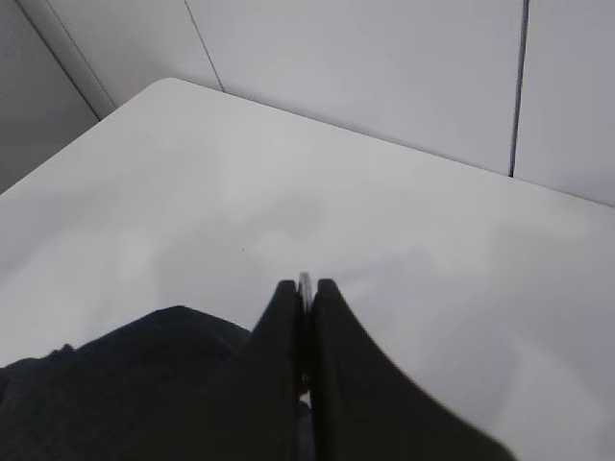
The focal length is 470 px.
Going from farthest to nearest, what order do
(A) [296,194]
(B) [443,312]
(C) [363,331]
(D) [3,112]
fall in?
(D) [3,112], (A) [296,194], (B) [443,312], (C) [363,331]

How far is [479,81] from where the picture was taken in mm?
375

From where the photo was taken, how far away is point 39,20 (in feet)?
2.84

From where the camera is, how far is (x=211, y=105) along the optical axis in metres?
0.66

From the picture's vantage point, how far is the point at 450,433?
60 mm

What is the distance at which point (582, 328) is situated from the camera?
1.040 feet

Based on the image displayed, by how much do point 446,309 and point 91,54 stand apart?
78.3 cm

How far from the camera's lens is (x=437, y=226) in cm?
41.1

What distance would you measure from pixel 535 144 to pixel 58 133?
921mm

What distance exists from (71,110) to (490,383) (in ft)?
3.17

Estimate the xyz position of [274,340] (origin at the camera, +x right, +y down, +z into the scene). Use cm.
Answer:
(-0.6, 2.4, 8.7)

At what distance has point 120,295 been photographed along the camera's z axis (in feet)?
1.50

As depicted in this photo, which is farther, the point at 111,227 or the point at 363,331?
the point at 111,227

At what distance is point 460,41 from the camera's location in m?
0.36

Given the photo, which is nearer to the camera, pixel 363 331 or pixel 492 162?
pixel 363 331

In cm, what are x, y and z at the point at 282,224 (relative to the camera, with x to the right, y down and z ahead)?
(-2.7, 1.1, 46.6)

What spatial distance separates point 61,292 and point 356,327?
468mm

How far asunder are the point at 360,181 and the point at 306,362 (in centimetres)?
37.8

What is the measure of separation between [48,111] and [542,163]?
91.1 centimetres

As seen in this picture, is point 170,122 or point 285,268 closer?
point 285,268

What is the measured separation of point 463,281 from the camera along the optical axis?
368 mm

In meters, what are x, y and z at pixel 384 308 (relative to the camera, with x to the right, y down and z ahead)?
(0.059, 0.075, 0.371)

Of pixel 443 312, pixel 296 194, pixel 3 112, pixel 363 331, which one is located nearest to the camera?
pixel 363 331
